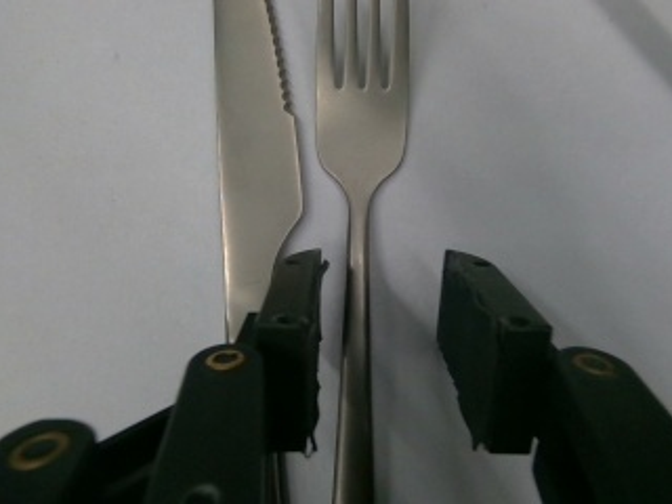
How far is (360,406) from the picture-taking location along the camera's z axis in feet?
0.363

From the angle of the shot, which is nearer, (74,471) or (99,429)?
(74,471)

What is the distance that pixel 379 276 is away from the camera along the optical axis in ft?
0.377

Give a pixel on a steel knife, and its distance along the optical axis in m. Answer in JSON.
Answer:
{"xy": [253, 158], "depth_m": 0.119}

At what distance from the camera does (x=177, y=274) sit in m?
0.119

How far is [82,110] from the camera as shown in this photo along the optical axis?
0.124m

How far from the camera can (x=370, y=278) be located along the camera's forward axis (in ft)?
0.377

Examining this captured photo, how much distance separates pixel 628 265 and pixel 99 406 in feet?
0.453

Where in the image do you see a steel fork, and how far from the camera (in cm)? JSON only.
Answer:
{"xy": [364, 127], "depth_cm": 11.8}

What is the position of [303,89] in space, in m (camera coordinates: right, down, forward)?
(-0.009, -0.043, 0.121)

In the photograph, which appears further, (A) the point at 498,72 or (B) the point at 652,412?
(A) the point at 498,72

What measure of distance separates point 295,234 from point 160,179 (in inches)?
1.54

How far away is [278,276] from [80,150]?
76 mm

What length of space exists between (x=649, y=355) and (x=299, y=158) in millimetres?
99

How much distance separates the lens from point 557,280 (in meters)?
0.112

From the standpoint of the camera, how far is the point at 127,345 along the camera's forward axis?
4.66 inches

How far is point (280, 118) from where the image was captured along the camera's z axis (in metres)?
0.119

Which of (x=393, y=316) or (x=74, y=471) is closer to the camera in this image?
(x=74, y=471)

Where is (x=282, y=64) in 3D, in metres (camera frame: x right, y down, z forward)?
(-0.014, -0.050, 0.121)
